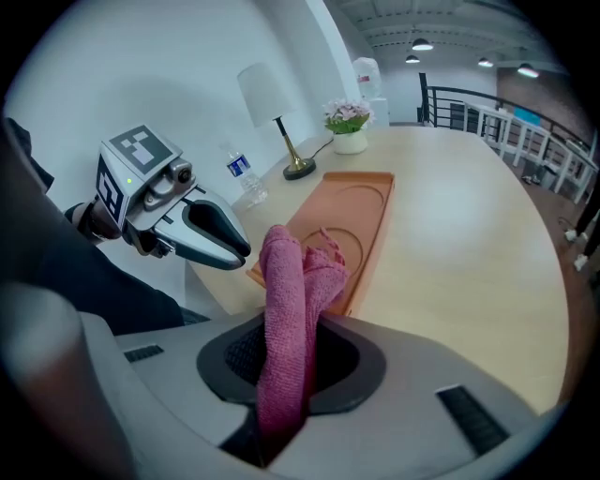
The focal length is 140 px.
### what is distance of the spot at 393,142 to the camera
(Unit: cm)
About 43.3 cm

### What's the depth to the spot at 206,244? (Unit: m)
About 0.133 m

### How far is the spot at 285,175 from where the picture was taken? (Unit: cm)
About 50.0 cm

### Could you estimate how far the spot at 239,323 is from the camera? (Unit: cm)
About 7.0 cm

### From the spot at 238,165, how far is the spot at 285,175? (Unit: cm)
About 18.4 cm

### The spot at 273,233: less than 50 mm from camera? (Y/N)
N

